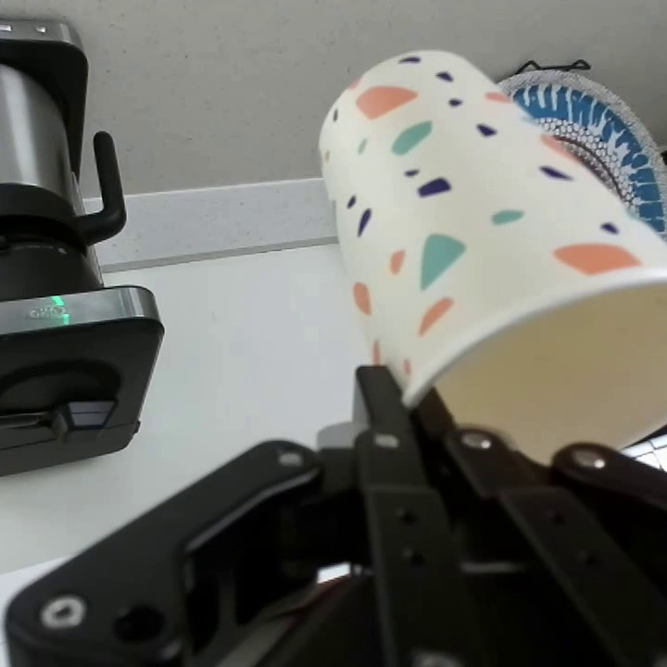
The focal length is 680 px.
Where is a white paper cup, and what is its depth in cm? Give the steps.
Location: (603, 346)
Edge pixels: (320, 135), (664, 423)
Apparent size = √((664 − 320)² + (423 − 135)²) = 449 px
Real size ≈ 13.2 cm
Depth = focal length × real size / apparent size = 680 × 13.2 / 449 = 20.0 cm
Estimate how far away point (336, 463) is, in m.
0.13
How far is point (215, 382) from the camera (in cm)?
79.6
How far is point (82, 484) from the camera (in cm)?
70.2
